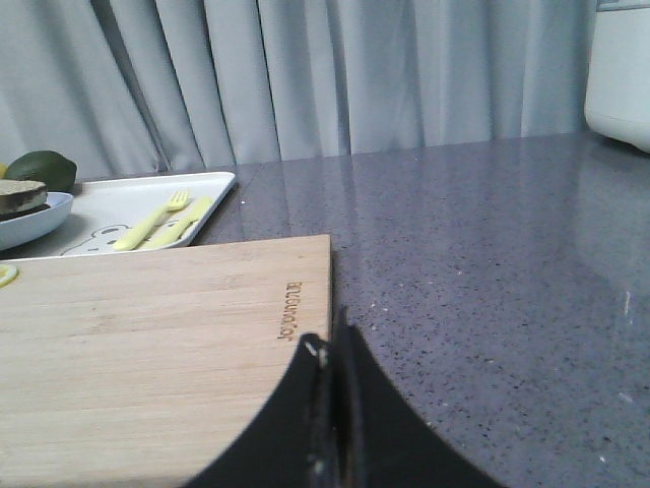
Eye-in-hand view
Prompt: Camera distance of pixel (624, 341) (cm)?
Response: Around 27.4 cm.

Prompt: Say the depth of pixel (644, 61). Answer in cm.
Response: Around 52.7 cm.

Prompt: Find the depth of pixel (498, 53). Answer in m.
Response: Around 0.696 m.

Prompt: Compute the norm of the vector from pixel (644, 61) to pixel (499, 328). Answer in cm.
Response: Around 40.4 cm.

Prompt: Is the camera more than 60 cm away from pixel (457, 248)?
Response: No.

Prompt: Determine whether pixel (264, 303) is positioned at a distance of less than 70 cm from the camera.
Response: Yes.

